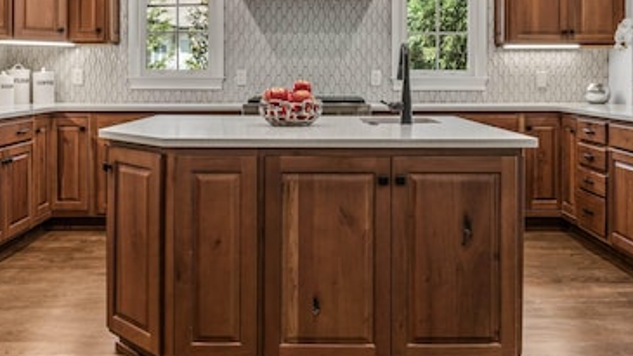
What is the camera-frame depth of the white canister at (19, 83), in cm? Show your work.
Opposite edges: (18, 63), (26, 105)
True size parallel to the image plane ≈ 32.3 cm
Size in the image = √((26 - 18)² + (105 - 63)²) = 43 px
Focal length ≈ 680 px
Distance = focal length · true size / size in the image = 680 · 32.3 / 43 = 510.8 cm
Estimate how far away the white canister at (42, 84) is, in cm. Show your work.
Opposite edges: (43, 68), (43, 106)
True size parallel to the image plane ≈ 30.1 cm
Size in the image = 106 - 68 = 38 px
Distance = focal length · true size / size in the image = 680 · 30.1 / 38 = 538.6 cm
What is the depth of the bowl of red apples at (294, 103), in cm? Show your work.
Opposite edges: (259, 105), (321, 105)
True size parallel to the image plane ≈ 24.2 cm
Size in the image = 321 - 259 = 62 px
Distance = focal length · true size / size in the image = 680 · 24.2 / 62 = 265.4 cm
